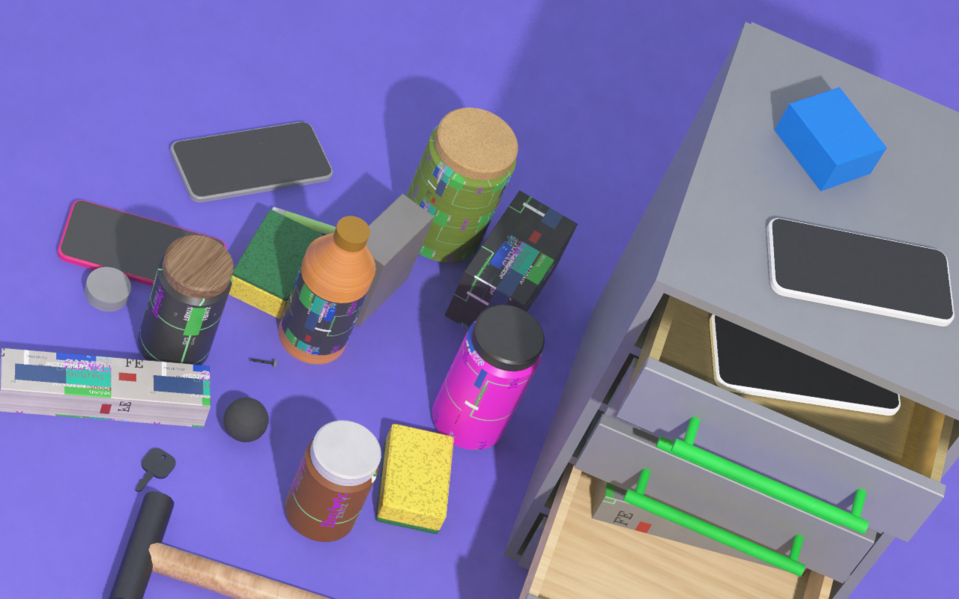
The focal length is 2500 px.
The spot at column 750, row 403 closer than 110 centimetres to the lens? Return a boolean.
false
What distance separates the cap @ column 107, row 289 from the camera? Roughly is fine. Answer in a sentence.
From the viewpoint of this photo, the cap @ column 107, row 289 is 226 centimetres away.
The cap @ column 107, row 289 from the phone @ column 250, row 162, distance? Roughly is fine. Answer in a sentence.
The direct distance between the cap @ column 107, row 289 and the phone @ column 250, row 162 works out to 22 centimetres.
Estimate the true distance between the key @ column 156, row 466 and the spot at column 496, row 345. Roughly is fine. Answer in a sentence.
The vector from the key @ column 156, row 466 to the spot at column 496, row 345 has a length of 31 centimetres.
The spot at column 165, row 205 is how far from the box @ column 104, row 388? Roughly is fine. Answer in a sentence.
The box @ column 104, row 388 and the spot at column 165, row 205 are 25 centimetres apart.
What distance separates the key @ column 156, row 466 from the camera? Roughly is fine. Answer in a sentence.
The range from the camera to the key @ column 156, row 466 is 218 centimetres.
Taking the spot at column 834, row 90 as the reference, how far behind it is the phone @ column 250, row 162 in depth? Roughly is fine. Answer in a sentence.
From the camera, the phone @ column 250, row 162 is more distant than the spot at column 834, row 90 by 37 centimetres.
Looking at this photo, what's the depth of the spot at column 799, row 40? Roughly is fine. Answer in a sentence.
Seen from the camera, the spot at column 799, row 40 lies at a depth of 273 centimetres.
